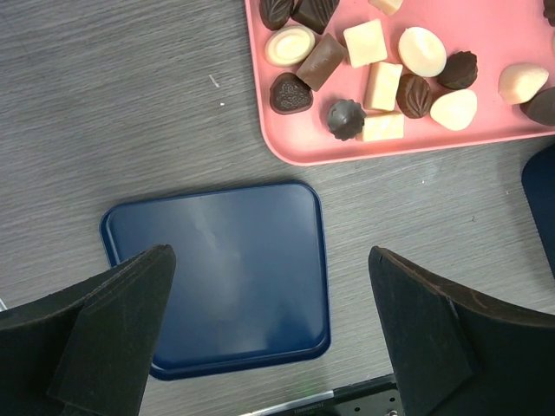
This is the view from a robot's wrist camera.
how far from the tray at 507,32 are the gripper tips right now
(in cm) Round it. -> 26 cm, roughly.
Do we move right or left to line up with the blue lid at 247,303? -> Left, that's it.
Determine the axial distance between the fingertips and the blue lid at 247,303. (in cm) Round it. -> Something like 6 cm.
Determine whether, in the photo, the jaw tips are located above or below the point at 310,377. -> In the photo, the jaw tips are above the point at 310,377.
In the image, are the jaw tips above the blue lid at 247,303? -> Yes.
